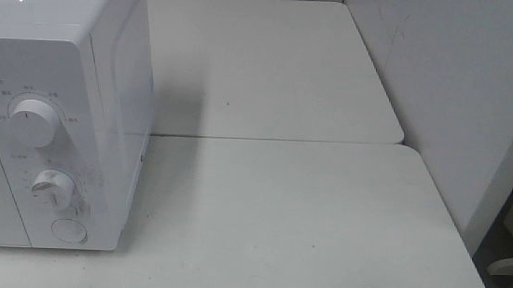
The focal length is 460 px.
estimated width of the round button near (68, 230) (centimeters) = 3.6
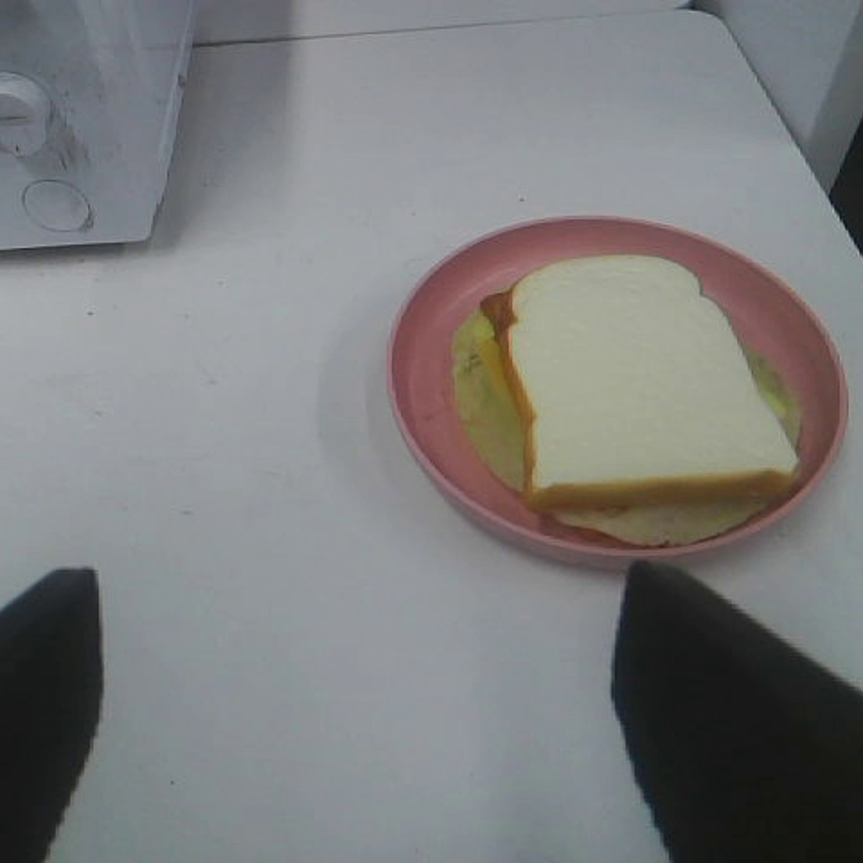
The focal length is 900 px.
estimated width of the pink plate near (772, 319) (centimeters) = 20.0
